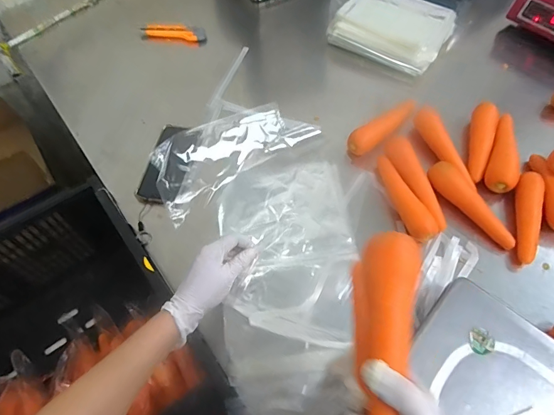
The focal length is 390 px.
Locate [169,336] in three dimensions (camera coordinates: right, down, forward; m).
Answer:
(-0.119, 0.142, 0.432)

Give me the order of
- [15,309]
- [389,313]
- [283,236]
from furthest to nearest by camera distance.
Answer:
[15,309] > [283,236] > [389,313]

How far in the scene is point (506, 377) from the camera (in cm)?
42.2

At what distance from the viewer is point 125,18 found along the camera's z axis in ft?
3.24

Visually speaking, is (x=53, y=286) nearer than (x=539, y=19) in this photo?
Yes

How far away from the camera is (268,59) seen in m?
1.10

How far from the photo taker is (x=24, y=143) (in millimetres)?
1251

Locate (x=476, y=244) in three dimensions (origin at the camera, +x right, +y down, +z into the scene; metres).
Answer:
(0.316, 0.059, 0.617)

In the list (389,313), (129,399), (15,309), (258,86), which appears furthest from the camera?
(258,86)

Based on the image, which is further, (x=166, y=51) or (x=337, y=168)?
(x=166, y=51)

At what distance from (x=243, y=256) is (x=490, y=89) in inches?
33.79

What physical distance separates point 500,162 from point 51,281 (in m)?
0.84

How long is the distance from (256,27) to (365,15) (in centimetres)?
31.4

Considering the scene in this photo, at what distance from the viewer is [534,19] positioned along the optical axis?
853 millimetres

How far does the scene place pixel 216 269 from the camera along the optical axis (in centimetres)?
47.2

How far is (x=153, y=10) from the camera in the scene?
1.01 m

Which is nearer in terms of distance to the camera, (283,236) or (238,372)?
(238,372)

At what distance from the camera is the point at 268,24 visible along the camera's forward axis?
3.362ft

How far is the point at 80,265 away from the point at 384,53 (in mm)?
756

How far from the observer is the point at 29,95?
113.1 cm

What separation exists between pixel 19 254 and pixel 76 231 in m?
0.09

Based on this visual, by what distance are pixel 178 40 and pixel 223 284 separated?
64.7 cm

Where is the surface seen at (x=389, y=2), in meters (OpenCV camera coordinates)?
(0.255, -0.464, 0.875)
